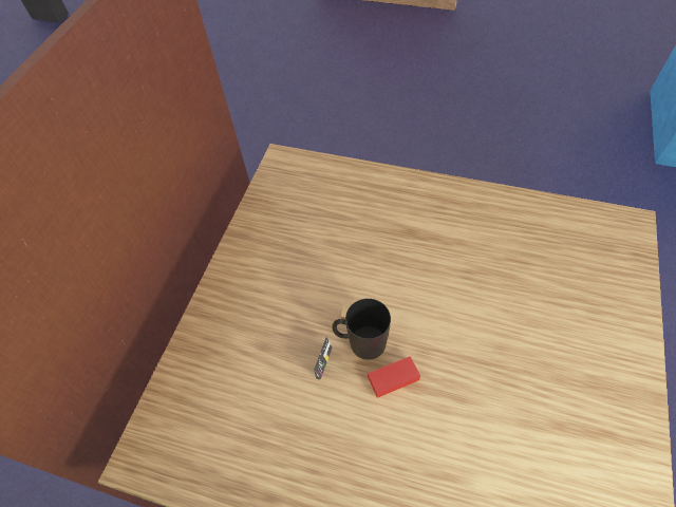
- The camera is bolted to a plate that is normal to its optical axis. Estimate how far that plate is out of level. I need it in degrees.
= 34
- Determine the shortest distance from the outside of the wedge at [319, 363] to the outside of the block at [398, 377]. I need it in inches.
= 3.5
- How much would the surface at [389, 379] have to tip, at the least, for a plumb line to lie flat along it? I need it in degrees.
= 90
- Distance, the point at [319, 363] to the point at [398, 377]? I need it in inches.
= 6.3
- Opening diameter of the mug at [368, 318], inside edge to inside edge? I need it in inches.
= 3.3
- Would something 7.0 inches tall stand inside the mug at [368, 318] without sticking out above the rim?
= No
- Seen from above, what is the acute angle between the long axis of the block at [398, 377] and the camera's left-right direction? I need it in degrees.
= 22
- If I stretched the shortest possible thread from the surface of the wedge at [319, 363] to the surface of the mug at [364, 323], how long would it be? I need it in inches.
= 0.6
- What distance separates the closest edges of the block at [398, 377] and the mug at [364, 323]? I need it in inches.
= 1.2
